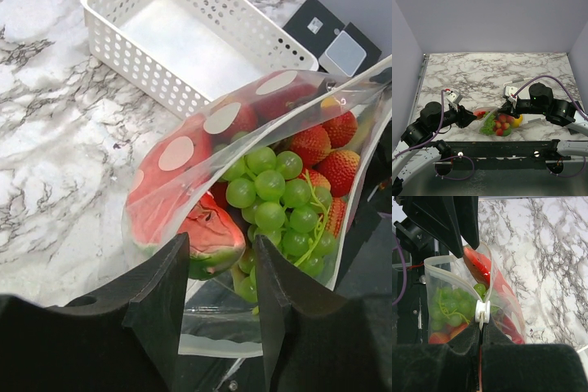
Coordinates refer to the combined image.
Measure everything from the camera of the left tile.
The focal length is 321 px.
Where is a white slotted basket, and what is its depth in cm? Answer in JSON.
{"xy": [210, 49], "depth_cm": 53.9}
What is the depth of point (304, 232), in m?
0.207
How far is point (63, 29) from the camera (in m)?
0.444
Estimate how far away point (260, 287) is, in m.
0.120
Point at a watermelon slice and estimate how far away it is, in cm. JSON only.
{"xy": [210, 232], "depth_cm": 15.4}
